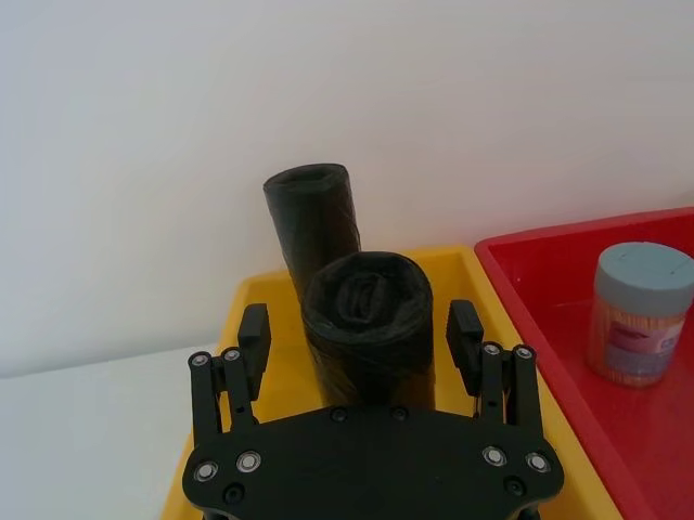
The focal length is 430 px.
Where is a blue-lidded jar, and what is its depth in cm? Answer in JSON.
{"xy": [642, 313], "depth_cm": 25.0}
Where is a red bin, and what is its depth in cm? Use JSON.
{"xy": [586, 230], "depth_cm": 33.2}
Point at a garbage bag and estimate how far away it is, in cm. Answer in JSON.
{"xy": [370, 325], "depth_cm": 12.4}
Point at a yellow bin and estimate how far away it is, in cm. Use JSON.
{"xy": [253, 291], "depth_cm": 34.4}
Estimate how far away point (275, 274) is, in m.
0.355
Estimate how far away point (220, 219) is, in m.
0.352
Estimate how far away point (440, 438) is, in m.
0.113
